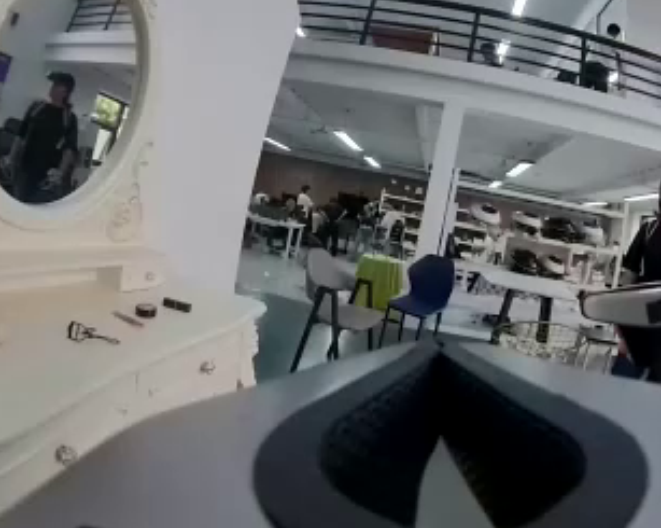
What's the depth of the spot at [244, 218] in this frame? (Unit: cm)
165.1 centimetres, roughly.
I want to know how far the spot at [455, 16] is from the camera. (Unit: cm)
Around 276.8 centimetres.
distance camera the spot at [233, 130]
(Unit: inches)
I'd say 51.9 inches.
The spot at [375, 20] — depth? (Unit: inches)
Somewhere near 116.7 inches.
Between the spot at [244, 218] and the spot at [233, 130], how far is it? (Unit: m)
The distance is about 0.463 metres.
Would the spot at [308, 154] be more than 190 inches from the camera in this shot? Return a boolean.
true
